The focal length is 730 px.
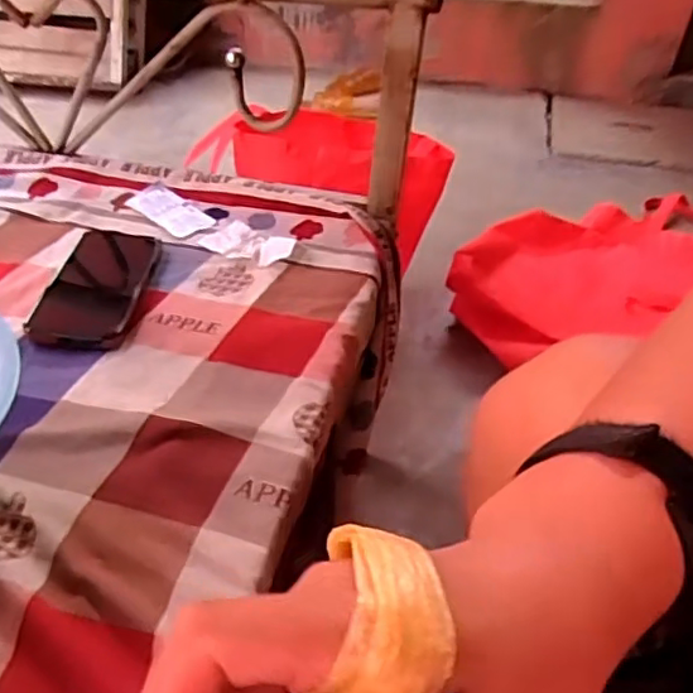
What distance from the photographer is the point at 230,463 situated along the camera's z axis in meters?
0.47

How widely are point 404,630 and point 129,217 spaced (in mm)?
612

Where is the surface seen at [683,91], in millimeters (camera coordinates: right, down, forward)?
(895, -686, 2110)

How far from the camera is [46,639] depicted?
354 millimetres

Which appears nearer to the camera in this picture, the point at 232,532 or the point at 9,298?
the point at 232,532

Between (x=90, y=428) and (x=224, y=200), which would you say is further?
(x=224, y=200)

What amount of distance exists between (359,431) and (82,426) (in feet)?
0.97

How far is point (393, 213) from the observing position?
749mm

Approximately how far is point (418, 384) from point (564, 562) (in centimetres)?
93.0

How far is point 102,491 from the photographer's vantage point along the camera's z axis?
1.441 ft

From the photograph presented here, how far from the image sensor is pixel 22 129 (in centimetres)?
78.7

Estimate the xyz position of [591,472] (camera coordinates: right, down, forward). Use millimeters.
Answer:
(81, 42, 257)

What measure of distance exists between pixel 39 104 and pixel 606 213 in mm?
1318

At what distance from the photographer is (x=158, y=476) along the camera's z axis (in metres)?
0.45

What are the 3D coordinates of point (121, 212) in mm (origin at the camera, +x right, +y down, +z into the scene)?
(-226, -135, 715)

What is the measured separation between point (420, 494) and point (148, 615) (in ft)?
1.97

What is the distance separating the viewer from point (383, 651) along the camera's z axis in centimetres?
17.4

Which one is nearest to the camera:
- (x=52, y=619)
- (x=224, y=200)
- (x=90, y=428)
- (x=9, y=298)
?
(x=52, y=619)

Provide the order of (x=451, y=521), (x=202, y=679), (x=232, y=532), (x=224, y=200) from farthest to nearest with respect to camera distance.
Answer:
(x=451, y=521) → (x=224, y=200) → (x=232, y=532) → (x=202, y=679)

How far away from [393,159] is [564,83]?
1588 mm

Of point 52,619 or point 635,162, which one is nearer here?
point 52,619

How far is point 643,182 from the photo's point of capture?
181.6 centimetres

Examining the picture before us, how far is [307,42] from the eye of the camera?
1.86m
